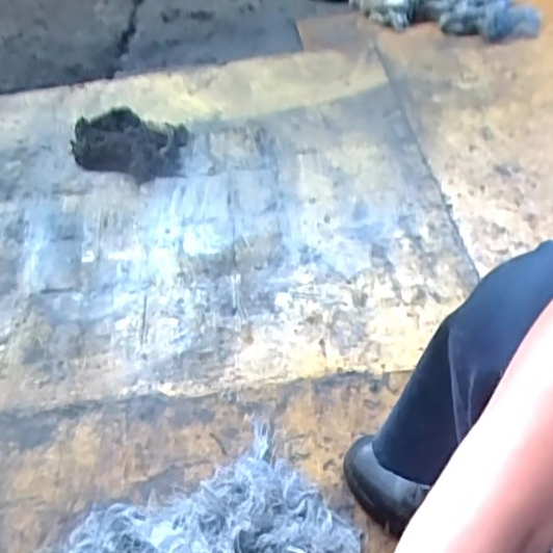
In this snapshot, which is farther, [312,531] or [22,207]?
[22,207]

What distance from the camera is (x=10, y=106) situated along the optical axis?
159.1 centimetres

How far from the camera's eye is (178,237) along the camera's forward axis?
1.15 m

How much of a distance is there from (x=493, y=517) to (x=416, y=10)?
5.578 feet

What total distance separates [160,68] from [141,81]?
146mm

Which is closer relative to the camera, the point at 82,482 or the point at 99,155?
the point at 82,482

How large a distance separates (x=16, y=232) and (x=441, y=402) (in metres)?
0.98

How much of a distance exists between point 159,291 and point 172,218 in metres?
0.19

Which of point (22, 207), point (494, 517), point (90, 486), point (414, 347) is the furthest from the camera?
point (22, 207)

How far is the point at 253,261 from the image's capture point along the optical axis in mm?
1083

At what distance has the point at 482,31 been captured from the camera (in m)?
1.48

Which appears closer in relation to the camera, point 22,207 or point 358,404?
point 358,404

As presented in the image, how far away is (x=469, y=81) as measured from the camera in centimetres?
137.1

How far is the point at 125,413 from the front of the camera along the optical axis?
0.89 meters

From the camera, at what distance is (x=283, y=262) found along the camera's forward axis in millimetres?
1076

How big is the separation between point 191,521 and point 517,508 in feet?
1.41

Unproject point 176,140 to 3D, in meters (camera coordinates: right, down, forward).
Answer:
(-0.228, -0.309, 1.347)

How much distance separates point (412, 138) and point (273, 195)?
0.34 m

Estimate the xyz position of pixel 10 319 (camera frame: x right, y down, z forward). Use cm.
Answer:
(-46.8, 7.6, 104.4)

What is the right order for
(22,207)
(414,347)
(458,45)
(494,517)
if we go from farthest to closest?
(458,45) > (22,207) > (414,347) > (494,517)

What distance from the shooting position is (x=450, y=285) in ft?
3.20

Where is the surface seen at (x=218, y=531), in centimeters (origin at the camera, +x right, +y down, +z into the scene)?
(-5.9, 26.0, 60.4)

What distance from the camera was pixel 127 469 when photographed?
82.8 cm
